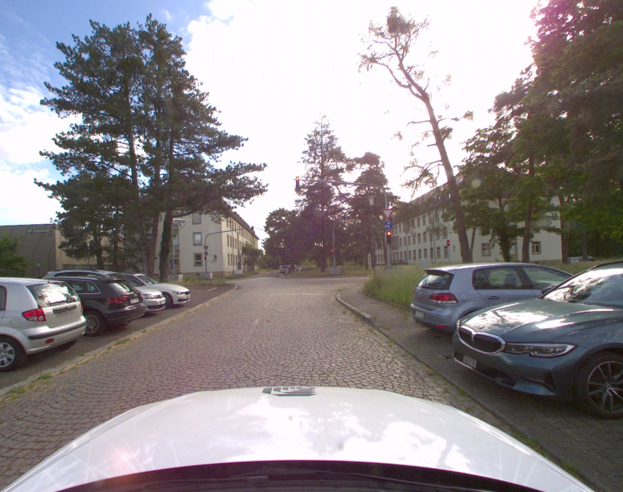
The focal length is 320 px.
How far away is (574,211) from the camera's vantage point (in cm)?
2190

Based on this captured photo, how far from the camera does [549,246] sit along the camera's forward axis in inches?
2259

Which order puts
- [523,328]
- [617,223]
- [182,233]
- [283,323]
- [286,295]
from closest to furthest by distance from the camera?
[523,328] → [283,323] → [286,295] → [617,223] → [182,233]

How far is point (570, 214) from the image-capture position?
21.9 meters

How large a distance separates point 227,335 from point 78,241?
160ft

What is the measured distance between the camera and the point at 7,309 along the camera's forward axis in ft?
16.0

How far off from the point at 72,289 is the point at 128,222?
15926mm

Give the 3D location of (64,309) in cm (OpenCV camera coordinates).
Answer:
(-453, 114, 549)

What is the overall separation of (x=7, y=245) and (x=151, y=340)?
158ft

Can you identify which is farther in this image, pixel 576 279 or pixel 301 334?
pixel 301 334

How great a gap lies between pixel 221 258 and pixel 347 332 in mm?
48669

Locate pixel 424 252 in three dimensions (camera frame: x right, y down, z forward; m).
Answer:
(23.67, 1.41, 71.57)

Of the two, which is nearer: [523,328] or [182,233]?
[523,328]

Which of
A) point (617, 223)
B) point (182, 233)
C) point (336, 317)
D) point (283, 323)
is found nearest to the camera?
point (283, 323)

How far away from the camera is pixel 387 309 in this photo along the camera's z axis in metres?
10.2

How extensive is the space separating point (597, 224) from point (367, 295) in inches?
633

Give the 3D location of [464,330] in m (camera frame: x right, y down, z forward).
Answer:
(1.97, 1.09, 4.36)

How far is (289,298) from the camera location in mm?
14946

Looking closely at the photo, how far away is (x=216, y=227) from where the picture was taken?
53.4 m

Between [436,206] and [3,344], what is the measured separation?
22687 millimetres

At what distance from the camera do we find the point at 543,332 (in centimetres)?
356

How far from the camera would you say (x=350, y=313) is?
33.9 feet
